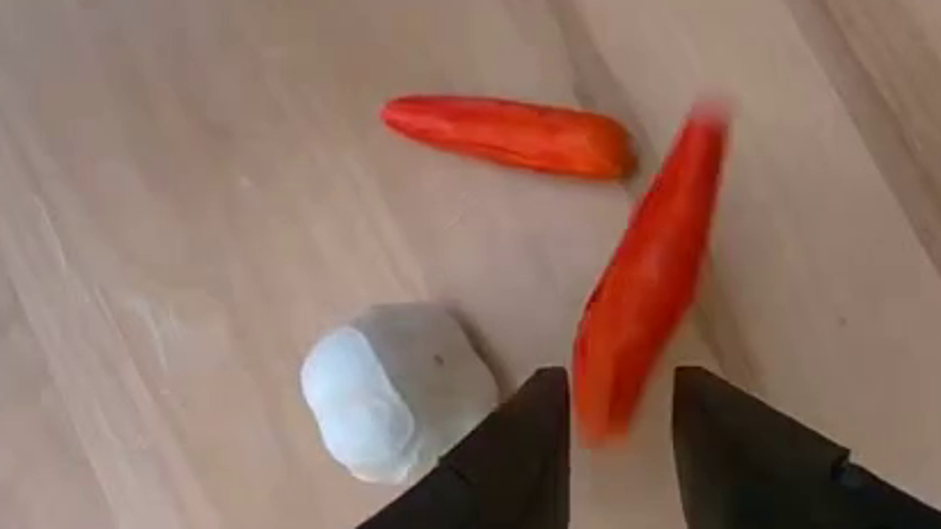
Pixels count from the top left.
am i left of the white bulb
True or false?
false
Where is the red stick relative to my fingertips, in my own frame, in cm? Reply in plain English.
Using the gripper's own axes, the move from the fingertips to the red stick is 0.7 centimeters to the right, 0.7 centimeters up and 4.0 centimeters forward.
